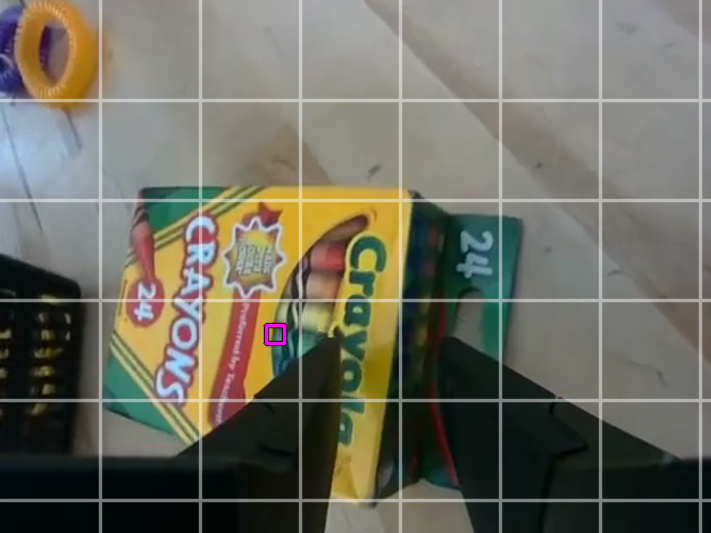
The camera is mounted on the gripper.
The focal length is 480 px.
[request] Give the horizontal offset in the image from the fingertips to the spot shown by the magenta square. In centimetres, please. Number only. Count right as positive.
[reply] -2.8
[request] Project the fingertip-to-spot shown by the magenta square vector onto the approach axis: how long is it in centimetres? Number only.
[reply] 1.3
